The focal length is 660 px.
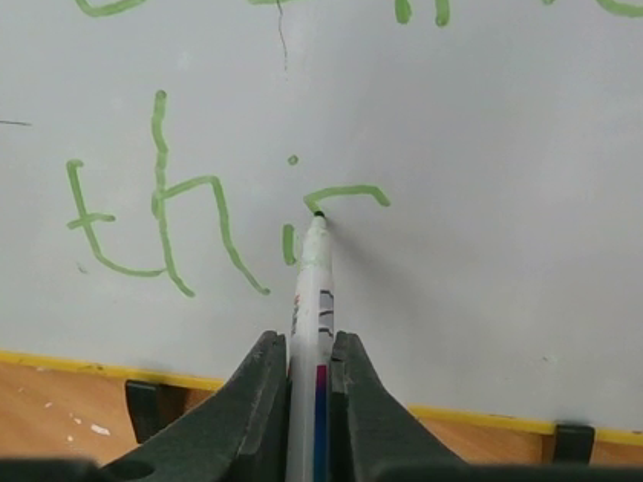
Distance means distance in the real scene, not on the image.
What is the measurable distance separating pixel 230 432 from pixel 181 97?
0.122 meters

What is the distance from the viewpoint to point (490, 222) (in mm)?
189

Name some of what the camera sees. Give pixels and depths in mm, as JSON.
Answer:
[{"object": "marker", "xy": [313, 268], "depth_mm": 173}]

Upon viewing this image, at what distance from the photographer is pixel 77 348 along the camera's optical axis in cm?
25.6

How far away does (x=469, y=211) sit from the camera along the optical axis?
0.189 metres

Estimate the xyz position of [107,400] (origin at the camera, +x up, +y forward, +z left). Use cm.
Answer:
(-6.8, 28.2, 9.1)

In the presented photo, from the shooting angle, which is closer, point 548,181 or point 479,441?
point 548,181

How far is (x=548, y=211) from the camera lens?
18.4cm

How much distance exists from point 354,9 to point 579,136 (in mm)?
66

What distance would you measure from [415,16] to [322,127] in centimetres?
3.9

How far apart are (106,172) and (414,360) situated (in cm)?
11.8

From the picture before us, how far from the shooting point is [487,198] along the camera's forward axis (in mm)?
185

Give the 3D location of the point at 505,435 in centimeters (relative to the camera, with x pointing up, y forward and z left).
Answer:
(-7.8, 25.8, -7.4)

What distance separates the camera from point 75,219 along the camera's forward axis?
0.723ft

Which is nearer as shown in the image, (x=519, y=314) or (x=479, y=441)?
(x=519, y=314)

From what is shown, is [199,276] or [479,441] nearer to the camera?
[199,276]

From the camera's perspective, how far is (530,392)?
22.3 centimetres

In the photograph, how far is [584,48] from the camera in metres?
0.158
